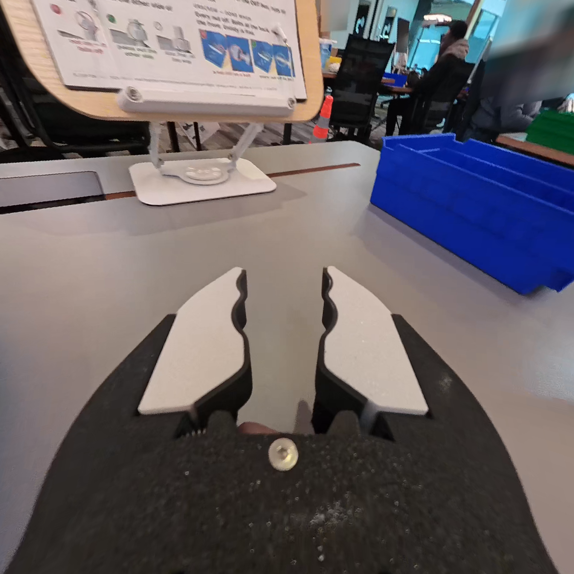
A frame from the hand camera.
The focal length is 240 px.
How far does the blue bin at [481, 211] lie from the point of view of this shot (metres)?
0.30
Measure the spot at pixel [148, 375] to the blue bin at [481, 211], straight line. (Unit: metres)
0.38
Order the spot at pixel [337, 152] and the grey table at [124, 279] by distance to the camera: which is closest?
grey table at [124, 279]
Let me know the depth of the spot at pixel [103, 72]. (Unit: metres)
0.24
